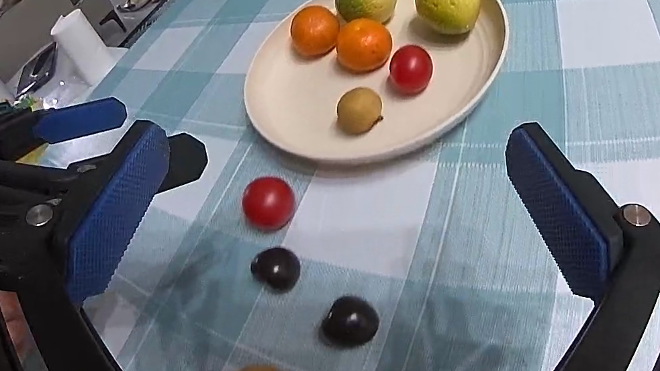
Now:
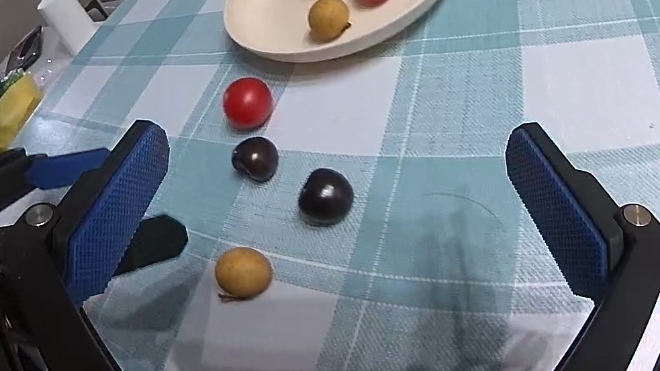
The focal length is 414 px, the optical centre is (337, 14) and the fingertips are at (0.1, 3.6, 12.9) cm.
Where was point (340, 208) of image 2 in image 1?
[365, 335]
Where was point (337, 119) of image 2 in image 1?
[365, 232]
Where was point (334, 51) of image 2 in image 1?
[364, 157]
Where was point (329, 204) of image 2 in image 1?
[353, 333]
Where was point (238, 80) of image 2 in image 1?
[259, 178]
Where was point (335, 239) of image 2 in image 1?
[357, 359]
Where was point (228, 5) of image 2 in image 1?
[249, 77]
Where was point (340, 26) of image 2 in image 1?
[371, 120]
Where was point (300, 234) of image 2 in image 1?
[321, 350]
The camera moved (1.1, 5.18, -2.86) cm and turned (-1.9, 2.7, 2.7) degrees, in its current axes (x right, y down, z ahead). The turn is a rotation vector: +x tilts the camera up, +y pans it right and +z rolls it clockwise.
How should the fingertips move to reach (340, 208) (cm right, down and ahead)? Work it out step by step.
Same point in image 1: (365, 335)
Lens distortion: too large to triangulate
Depth ≈ 18.2 cm
Right of the camera ≈ 0.1 cm
Down from the camera ≈ 9.2 cm
From the fingertips = (right, down, depth) - fingertips = (0.1, 9.2, 18.2) - (0.1, 3.6, 12.9) = (0.0, 5.6, 5.3) cm
Would the fingertips close on that exact spot? no
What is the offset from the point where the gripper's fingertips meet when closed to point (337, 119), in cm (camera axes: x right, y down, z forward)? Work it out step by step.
Same point in image 1: (365, 232)
Lens distortion: too large to triangulate
Depth ≈ 24.5 cm
Right of the camera ≈ 0.0 cm
Down from the camera ≈ 6.4 cm
From the fingertips = (right, down, depth) - fingertips = (0.0, 6.4, 24.5) - (0.1, 3.6, 12.9) = (-0.1, 2.8, 11.6) cm
Would the fingertips close on that exact spot? no
